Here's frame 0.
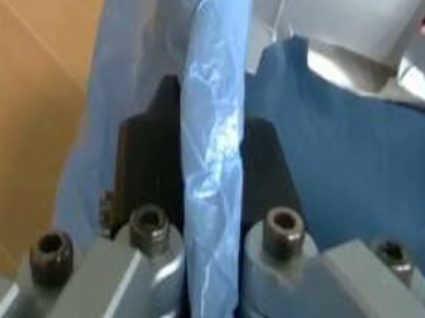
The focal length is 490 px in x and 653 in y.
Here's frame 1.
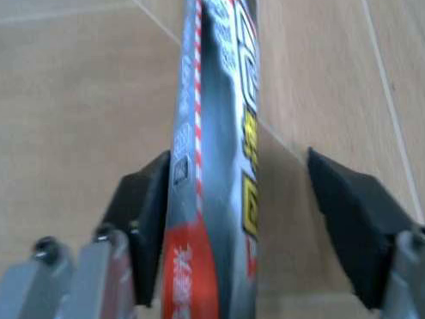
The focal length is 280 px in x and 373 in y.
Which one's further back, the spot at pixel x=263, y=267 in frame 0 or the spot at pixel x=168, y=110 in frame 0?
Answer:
spot at pixel x=168, y=110 in frame 0
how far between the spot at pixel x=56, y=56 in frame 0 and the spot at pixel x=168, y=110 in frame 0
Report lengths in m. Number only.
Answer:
0.423
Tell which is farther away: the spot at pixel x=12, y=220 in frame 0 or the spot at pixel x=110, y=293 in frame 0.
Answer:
spot at pixel x=12, y=220 in frame 0
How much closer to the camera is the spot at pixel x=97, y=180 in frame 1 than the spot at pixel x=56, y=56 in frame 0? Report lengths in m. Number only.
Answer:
0.349
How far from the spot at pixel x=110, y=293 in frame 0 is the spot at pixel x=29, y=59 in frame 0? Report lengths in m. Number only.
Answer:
0.464
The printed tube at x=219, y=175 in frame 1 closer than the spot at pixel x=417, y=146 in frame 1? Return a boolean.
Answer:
True
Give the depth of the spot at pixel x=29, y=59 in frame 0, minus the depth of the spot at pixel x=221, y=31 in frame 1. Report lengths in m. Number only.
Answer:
0.377
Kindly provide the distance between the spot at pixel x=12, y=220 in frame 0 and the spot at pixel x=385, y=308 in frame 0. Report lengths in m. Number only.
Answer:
0.422
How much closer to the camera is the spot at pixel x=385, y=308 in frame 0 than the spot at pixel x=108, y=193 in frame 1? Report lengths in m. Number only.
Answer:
0.075
